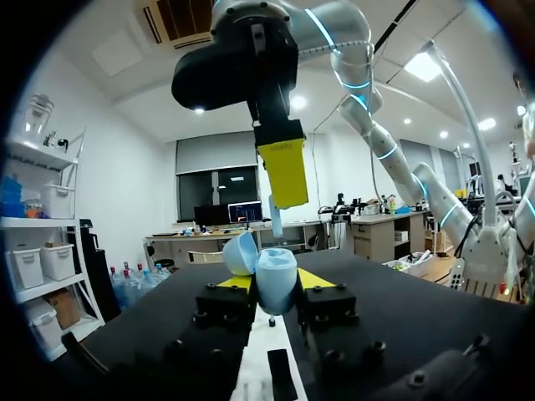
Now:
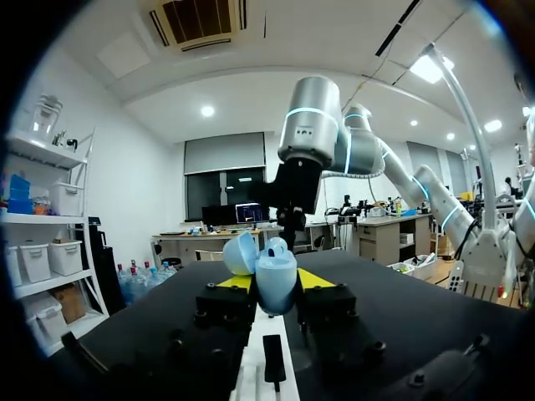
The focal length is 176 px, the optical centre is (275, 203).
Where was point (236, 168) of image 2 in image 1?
[228, 167]
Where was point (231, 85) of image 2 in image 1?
hidden
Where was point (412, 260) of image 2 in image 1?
[407, 257]
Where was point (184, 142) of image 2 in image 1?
[175, 141]
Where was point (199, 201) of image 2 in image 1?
[191, 201]
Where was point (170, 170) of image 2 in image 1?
[161, 170]
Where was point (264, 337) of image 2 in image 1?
[269, 352]
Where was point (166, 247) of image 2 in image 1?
[159, 249]
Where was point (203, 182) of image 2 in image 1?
[195, 182]
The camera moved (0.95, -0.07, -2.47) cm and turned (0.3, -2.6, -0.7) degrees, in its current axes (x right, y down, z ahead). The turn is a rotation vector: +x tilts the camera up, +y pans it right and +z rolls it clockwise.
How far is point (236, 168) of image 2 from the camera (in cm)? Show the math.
In image 1: (228, 167)
Lens distortion: small
Corrected for the turn = (228, 167) rotated by (-0.3, 2.6, 0.7) degrees = (237, 168)
Shift in x = 237 - 236 = 1 px, too small to triangulate
Depth by eye ≈ 309.0 cm
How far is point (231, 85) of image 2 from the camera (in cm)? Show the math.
In image 1: hidden, so can't triangulate
Depth by eye ≈ 168.2 cm
